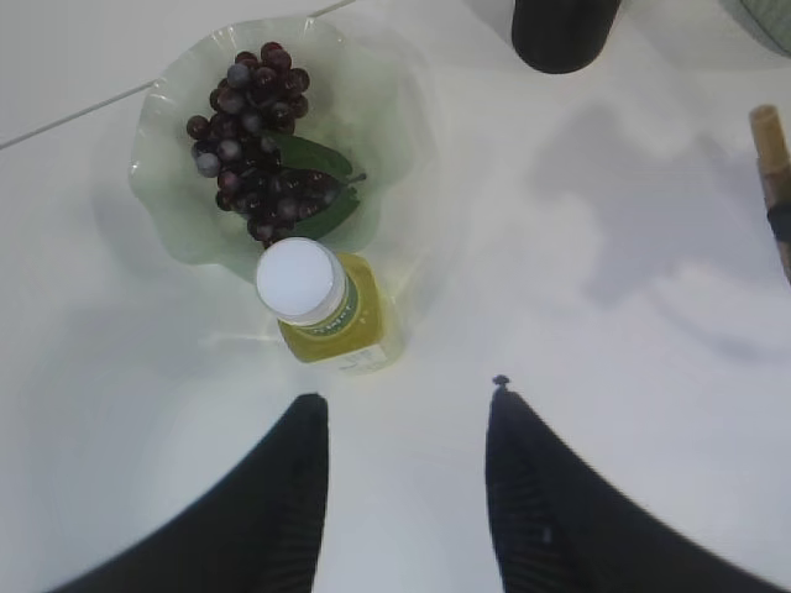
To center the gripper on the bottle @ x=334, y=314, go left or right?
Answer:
Left.
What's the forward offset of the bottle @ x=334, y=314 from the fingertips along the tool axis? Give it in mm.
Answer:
Approximately 174 mm.
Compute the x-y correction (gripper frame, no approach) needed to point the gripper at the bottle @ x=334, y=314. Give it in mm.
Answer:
34 mm left, 53 mm down.
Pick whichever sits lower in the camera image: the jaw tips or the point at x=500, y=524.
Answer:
The point at x=500, y=524.
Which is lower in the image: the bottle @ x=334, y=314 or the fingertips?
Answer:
The fingertips.
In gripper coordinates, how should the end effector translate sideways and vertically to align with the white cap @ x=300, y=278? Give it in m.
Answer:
0.048 m left, 0.030 m down.
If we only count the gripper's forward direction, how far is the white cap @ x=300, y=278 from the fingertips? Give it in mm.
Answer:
Approximately 163 mm.
